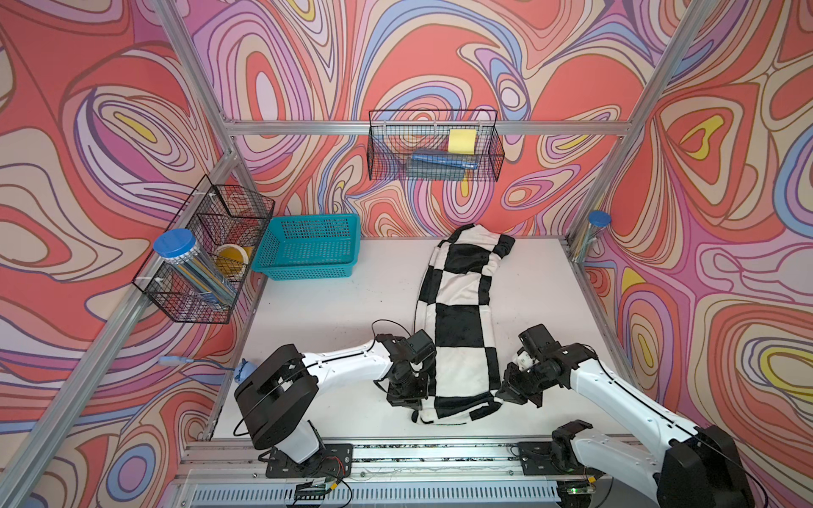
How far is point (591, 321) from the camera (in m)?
1.001
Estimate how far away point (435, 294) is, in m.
1.039
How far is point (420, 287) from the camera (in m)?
1.064
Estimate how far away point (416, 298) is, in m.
1.051
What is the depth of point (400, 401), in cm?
73.1
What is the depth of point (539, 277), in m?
1.102
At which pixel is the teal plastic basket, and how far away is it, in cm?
(332, 249), 119.4 cm
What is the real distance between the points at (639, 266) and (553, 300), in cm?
25.7
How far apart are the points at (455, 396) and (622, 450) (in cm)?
38.0
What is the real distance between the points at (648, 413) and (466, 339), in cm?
50.6
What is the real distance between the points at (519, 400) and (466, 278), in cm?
44.4
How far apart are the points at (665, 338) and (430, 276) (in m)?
0.679
